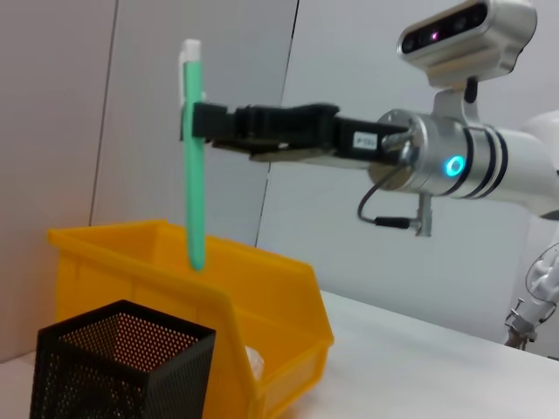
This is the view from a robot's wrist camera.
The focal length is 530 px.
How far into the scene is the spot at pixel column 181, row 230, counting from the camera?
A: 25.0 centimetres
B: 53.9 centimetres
B
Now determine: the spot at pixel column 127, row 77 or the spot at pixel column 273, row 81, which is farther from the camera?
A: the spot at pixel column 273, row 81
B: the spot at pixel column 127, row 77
A
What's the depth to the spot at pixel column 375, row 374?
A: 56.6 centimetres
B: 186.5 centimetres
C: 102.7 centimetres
A
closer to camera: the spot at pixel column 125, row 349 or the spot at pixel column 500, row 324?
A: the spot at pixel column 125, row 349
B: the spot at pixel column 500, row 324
A
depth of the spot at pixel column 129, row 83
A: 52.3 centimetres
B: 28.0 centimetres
A
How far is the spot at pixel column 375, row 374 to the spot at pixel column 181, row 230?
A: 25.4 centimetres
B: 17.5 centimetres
A
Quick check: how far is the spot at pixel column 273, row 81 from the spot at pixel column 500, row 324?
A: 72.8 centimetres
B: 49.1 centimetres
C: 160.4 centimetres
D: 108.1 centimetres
B
